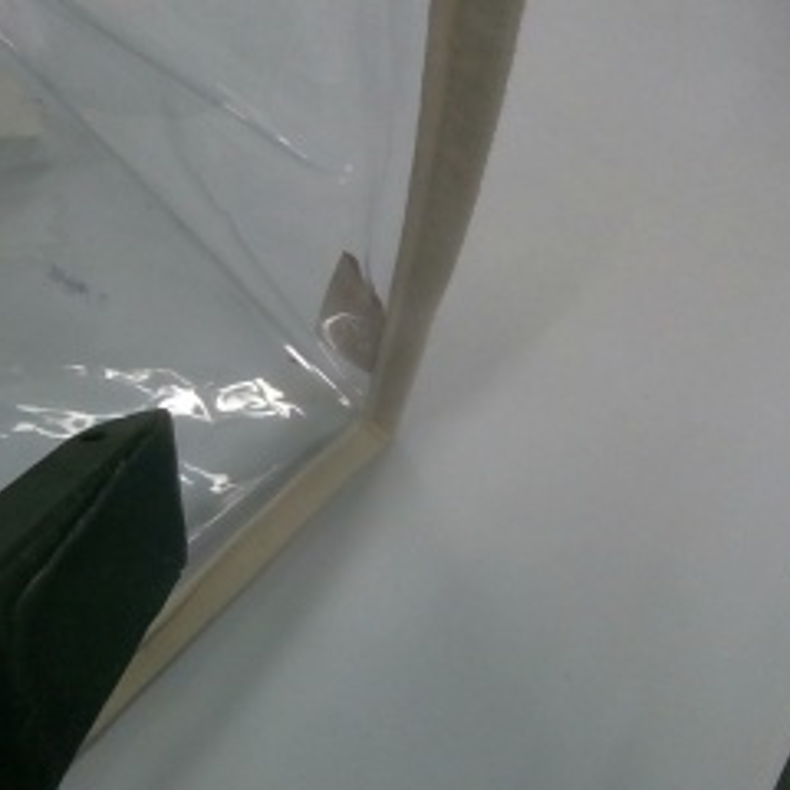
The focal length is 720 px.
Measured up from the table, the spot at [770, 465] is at 0.0cm.
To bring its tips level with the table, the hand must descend 8.7cm.
